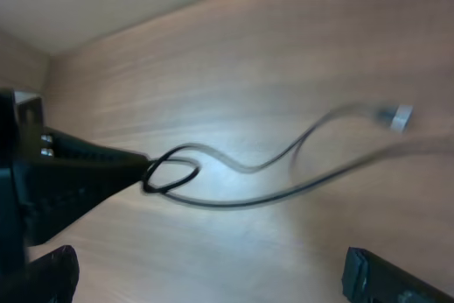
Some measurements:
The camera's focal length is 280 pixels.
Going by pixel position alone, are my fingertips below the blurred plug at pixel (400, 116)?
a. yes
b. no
a. yes
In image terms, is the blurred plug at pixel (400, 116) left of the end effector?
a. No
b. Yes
a. No
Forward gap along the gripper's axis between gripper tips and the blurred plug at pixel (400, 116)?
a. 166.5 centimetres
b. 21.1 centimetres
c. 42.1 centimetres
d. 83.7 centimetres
b. 21.1 centimetres
